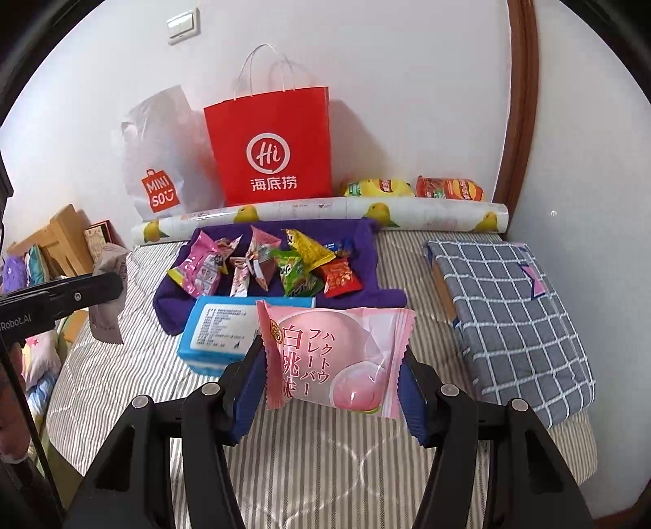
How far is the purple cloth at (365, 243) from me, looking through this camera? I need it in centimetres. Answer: That's 40.1 centimetres.
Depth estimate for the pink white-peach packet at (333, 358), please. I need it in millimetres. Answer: The pink white-peach packet at (333, 358) sits about 100 millimetres away.
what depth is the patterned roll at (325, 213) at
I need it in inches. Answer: Estimated at 17.6 inches.
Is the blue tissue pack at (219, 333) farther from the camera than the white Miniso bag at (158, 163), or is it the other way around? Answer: The white Miniso bag lies farther out.
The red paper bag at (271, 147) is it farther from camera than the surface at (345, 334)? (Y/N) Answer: Y
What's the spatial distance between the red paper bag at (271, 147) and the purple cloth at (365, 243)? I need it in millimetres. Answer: approx 246 millimetres
